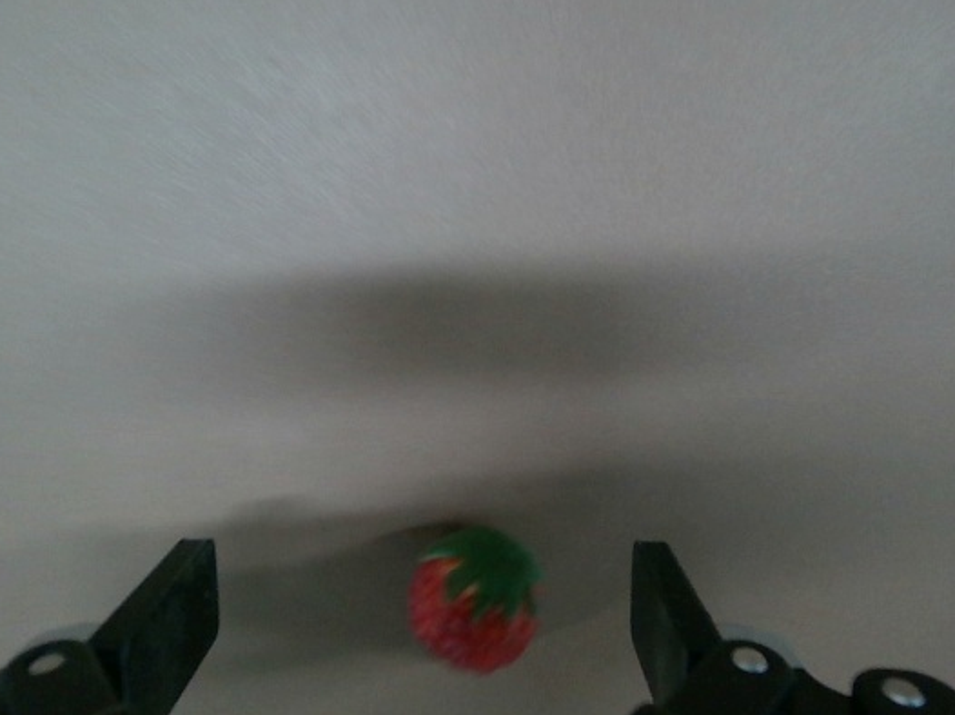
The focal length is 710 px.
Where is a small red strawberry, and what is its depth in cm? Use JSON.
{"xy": [471, 596], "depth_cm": 15.6}
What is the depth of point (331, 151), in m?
0.17
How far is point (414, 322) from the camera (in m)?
0.18
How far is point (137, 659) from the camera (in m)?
0.12
